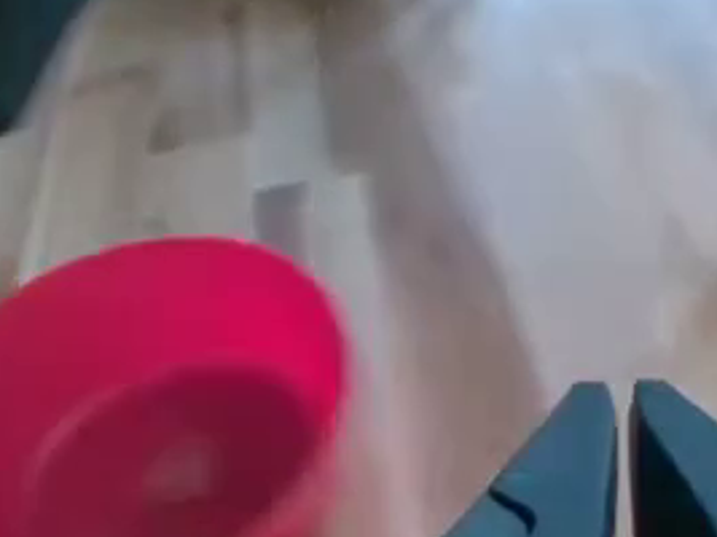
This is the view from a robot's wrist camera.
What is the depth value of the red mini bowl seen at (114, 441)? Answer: 29.5 cm
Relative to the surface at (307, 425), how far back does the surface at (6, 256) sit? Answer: 9.2 cm
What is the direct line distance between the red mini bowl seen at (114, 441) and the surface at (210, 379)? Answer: 3.4 cm
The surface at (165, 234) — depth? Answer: 36.4 cm
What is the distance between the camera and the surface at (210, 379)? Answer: 30.2 cm
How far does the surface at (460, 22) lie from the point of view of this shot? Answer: 44.2 cm
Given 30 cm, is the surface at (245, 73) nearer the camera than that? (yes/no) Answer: no
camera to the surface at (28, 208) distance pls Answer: 39.2 cm
